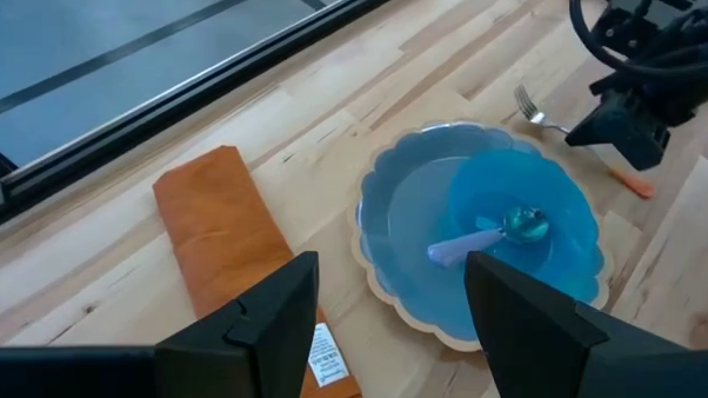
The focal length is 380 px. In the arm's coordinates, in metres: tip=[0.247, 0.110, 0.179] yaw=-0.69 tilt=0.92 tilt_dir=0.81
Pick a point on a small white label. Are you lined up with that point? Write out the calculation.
Small white label: at (327, 360)
Going straight down, the gripper lands at: (357, 377)
Gap right in the image ≈ -0.021 m
Gap up in the image ≈ 0.007 m
Image right, in the arm's axes = (cos(yaw), sin(yaw)) = (cos(-0.69), sin(-0.69)) = (0.771, -0.637)
Image up, in the arm's axes = (-sin(yaw), cos(yaw)) = (0.637, 0.771)
Move = gap right × image right + gap up × image up = -0.021 × (0.771, -0.637) + 0.007 × (0.637, 0.771) = (-0.012, 0.019) m
Goal = tip + move = (0.247, 0.110) + (-0.012, 0.019) = (0.235, 0.129) m
Distance to move = √((-0.012)² + 0.019²) = 0.022 m
Lined up (within 0.02 m)? 0.022 ≥ 0.02, so no
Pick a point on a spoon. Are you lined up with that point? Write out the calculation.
Spoon: at (525, 226)
Going straight down, the gripper lands at: (357, 377)
Gap right in the image ≈ 0.138 m
Gap up in the image ≈ 0.114 m
Image right, in the arm's axes = (cos(yaw), sin(yaw)) = (cos(-0.69), sin(-0.69)) = (0.771, -0.637)
Image up, in the arm's axes = (-sin(yaw), cos(yaw)) = (0.637, 0.771)
Move = gap right × image right + gap up × image up = 0.138 × (0.771, -0.637) + 0.114 × (0.637, 0.771) = (0.179, 0.000) m
Goal = tip + move = (0.247, 0.110) + (0.179, 0.000) = (0.426, 0.110) m
Distance to move = √(0.179² + 0.000²) = 0.179 m
Lined up (within 0.02 m)? 0.179 ≥ 0.02, so no
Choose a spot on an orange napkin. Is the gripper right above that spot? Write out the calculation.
Orange napkin: at (225, 234)
Going straight down, the gripper lands at: (357, 377)
Gap right in the image ≈ -0.105 m
Gap up in the image ≈ 0.097 m
Image right, in the arm's axes = (cos(yaw), sin(yaw)) = (cos(-0.69), sin(-0.69)) = (0.771, -0.637)
Image up, in the arm's axes = (-sin(yaw), cos(yaw)) = (0.637, 0.771)
Move = gap right × image right + gap up × image up = -0.105 × (0.771, -0.637) + 0.097 × (0.637, 0.771) = (-0.019, 0.142) m
Goal = tip + move = (0.247, 0.110) + (-0.019, 0.142) = (0.228, 0.252) m
Distance to move = √((-0.019)² + 0.142²) = 0.143 m
Lined up (within 0.02 m)? 0.143 ≥ 0.02, so no
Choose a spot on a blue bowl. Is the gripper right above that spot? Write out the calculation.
Blue bowl: at (505, 179)
Going straight down, the gripper lands at: (357, 377)
Gap right in the image ≈ 0.130 m
Gap up in the image ≈ 0.160 m
Image right, in the arm's axes = (cos(yaw), sin(yaw)) = (cos(-0.69), sin(-0.69)) = (0.771, -0.637)
Image up, in the arm's axes = (-sin(yaw), cos(yaw)) = (0.637, 0.771)
Move = gap right × image right + gap up × image up = 0.130 × (0.771, -0.637) + 0.160 × (0.637, 0.771) = (0.202, 0.041) m
Goal = tip + move = (0.247, 0.110) + (0.202, 0.041) = (0.449, 0.151) m
Distance to move = √(0.202² + 0.041²) = 0.206 m
Lined up (within 0.02 m)? 0.206 ≥ 0.02, so no
